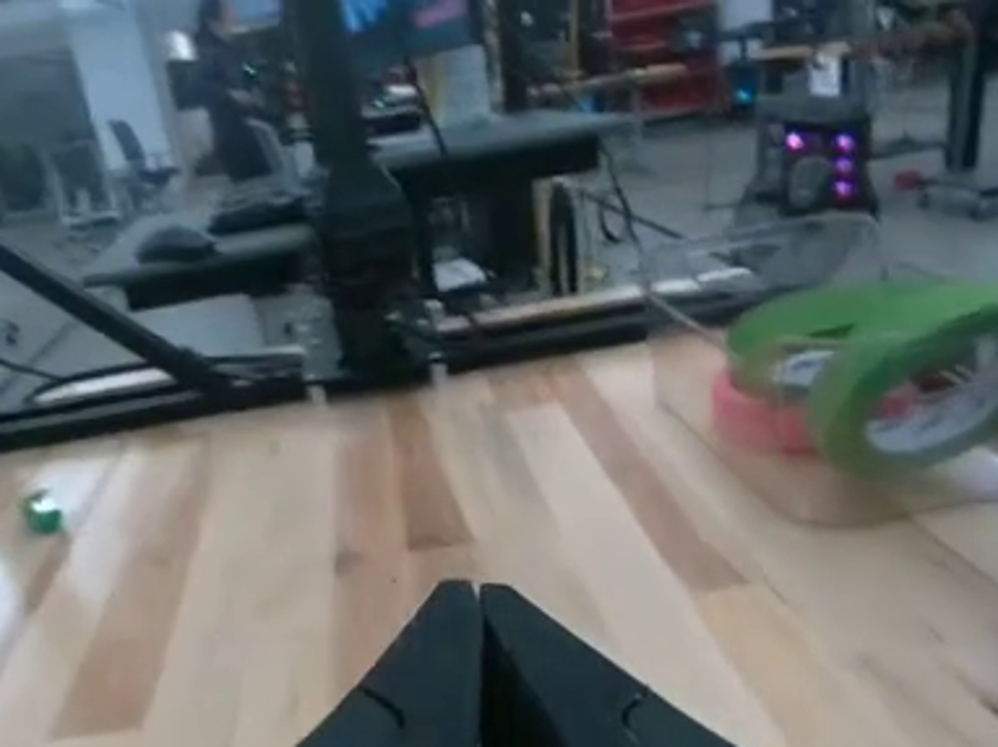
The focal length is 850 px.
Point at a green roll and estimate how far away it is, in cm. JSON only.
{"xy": [832, 342], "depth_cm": 42.3}
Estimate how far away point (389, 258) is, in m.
0.707
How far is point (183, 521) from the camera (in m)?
0.573
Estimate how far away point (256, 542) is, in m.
0.529
